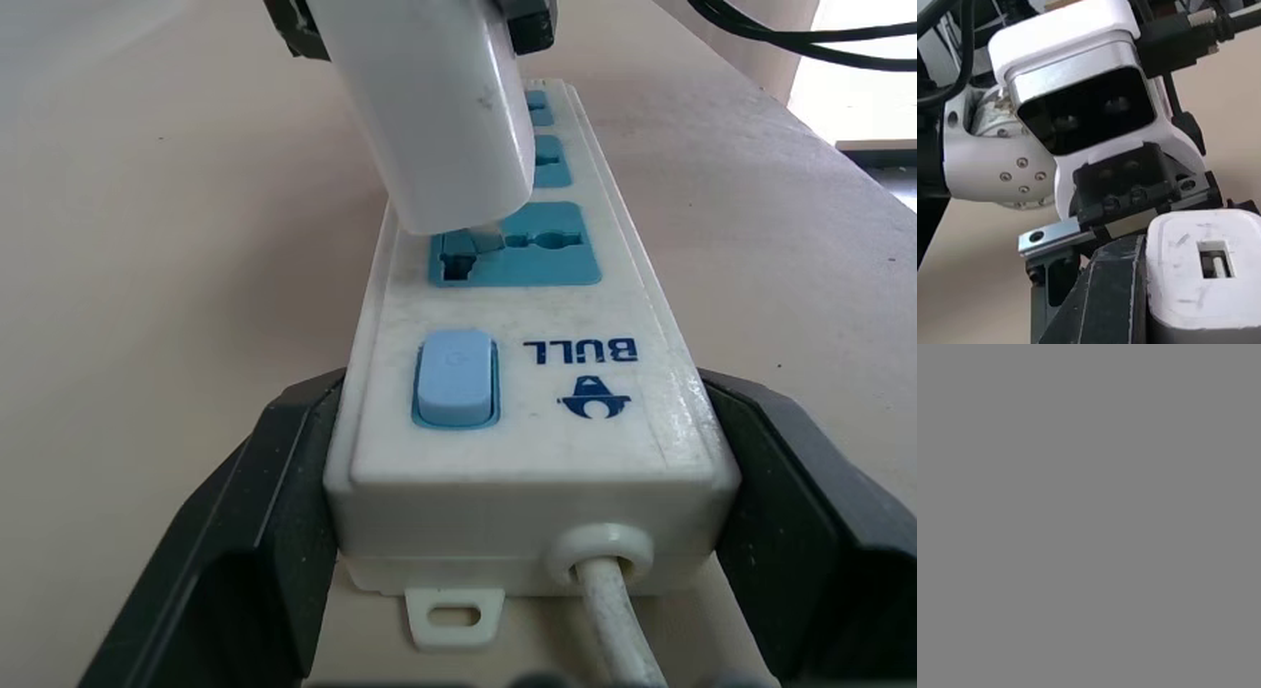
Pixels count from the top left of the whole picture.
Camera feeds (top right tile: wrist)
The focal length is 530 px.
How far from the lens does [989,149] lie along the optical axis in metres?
0.27

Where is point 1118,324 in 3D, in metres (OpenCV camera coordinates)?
(0.004, 0.019, 0.066)

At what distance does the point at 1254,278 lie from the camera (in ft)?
0.25

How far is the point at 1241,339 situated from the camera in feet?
0.22

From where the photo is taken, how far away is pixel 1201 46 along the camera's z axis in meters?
0.19

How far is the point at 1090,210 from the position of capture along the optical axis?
18.8cm

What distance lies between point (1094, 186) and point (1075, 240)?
0.02m

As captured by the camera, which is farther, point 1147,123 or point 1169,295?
point 1147,123

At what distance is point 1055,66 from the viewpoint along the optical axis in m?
0.17

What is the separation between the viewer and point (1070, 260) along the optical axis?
0.627 ft

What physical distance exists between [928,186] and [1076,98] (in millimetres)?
136

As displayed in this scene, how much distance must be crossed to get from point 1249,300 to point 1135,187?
116 millimetres

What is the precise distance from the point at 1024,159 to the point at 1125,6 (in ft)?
0.38

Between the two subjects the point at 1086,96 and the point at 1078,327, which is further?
the point at 1086,96

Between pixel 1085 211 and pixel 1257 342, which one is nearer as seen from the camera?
pixel 1257 342

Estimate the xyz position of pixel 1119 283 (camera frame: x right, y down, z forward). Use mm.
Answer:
(4, 16, 75)

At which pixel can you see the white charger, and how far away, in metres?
[1219,321], 0.069 metres

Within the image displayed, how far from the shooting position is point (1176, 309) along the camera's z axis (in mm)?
72
